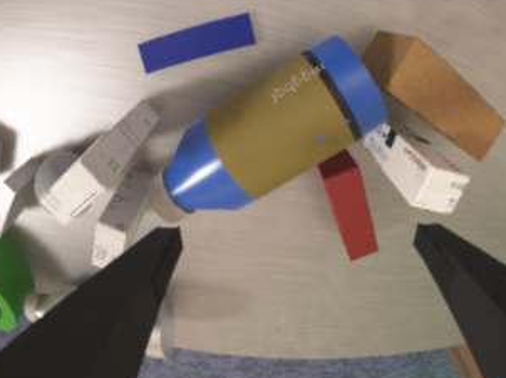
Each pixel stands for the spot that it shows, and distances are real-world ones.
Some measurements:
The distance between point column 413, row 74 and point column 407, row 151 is 3.8 centimeters.
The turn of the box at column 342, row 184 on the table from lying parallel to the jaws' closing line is 69°.
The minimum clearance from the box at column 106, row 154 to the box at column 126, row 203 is 1.4 centimeters.
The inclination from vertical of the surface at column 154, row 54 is 90°.
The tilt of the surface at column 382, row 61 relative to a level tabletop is 90°.
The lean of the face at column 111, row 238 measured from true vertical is 89°.
